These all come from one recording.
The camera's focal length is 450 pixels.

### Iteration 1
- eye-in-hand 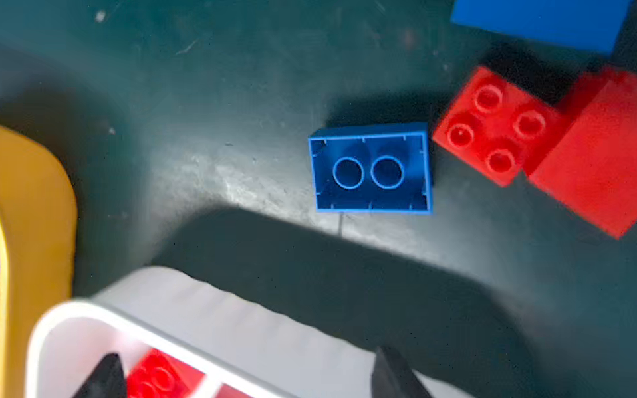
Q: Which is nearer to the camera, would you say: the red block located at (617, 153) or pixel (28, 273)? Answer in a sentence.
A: Measured from the camera, the closer of the red block located at (617, 153) and pixel (28, 273) is the red block located at (617, 153).

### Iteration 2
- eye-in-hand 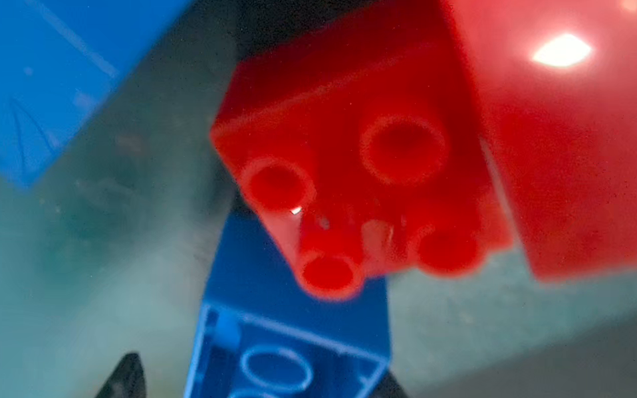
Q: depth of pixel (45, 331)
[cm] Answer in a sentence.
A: The distance from the camera to pixel (45, 331) is 13.4 centimeters.
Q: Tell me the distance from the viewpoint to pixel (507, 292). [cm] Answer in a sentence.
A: By my estimate, pixel (507, 292) is 10.3 centimeters from the camera.
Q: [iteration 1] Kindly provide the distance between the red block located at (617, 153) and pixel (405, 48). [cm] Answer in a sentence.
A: The distance from the red block located at (617, 153) to pixel (405, 48) is 8.0 centimeters.
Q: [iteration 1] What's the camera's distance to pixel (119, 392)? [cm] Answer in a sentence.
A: By my estimate, pixel (119, 392) is 9.2 centimeters from the camera.
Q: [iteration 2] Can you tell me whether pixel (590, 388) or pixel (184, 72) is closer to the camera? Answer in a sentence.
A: Of pixel (590, 388) and pixel (184, 72), the camera is closer to pixel (184, 72).
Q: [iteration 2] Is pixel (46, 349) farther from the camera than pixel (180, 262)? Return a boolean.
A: True
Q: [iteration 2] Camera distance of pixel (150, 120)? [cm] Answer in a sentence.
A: The camera is separated from pixel (150, 120) by 8.1 centimeters.
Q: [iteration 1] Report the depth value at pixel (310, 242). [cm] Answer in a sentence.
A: Pixel (310, 242) sits 23.5 centimeters from the camera.
